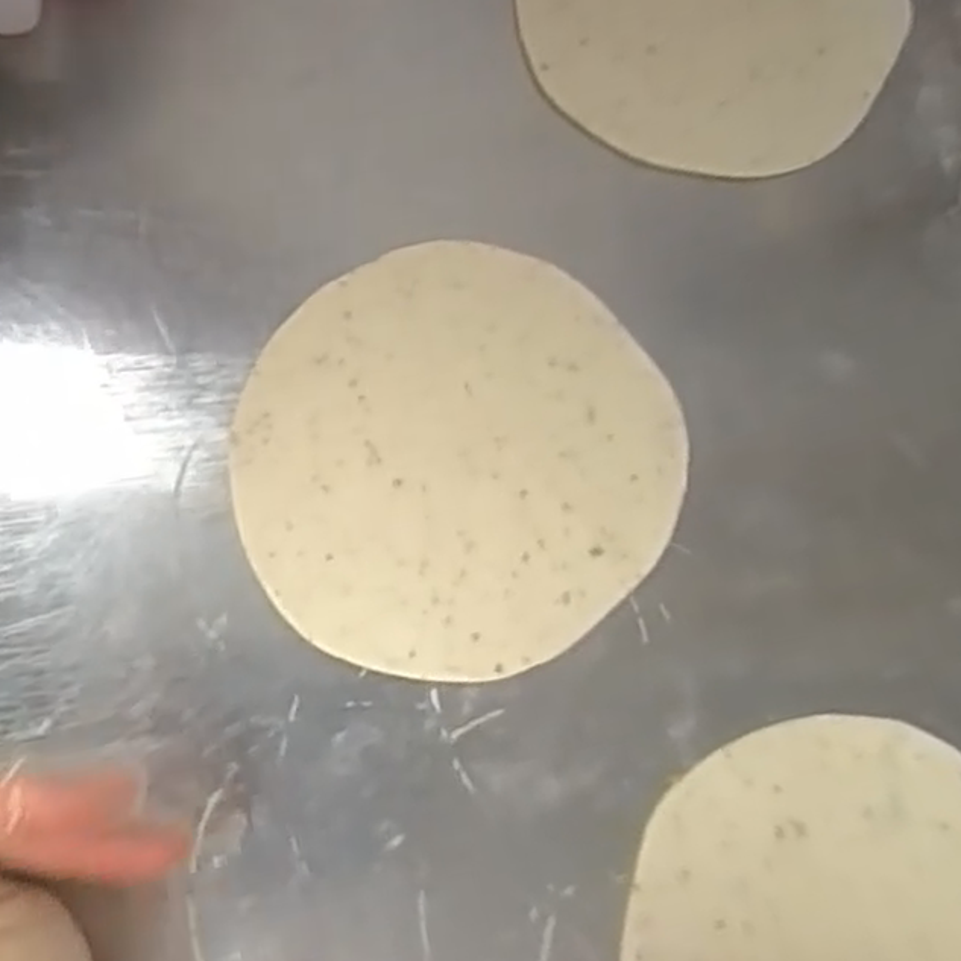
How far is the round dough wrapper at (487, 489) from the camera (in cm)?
32.0
